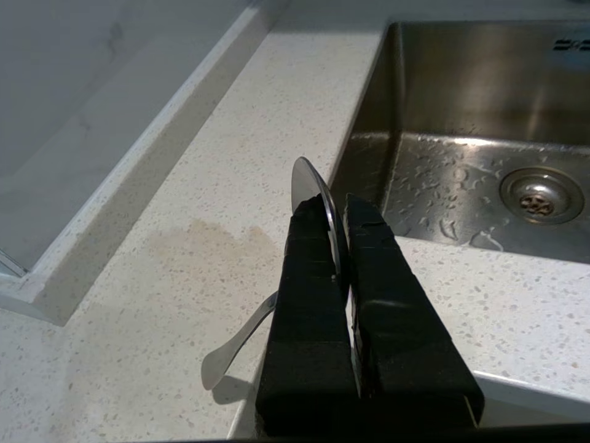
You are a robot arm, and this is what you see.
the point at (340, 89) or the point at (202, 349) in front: The point at (202, 349).
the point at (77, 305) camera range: 13.3 inches.
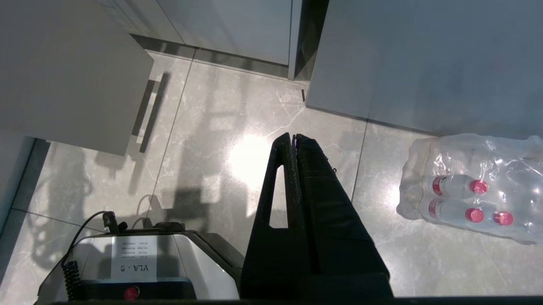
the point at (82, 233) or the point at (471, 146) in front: The point at (471, 146).
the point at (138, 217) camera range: 27.9 inches.
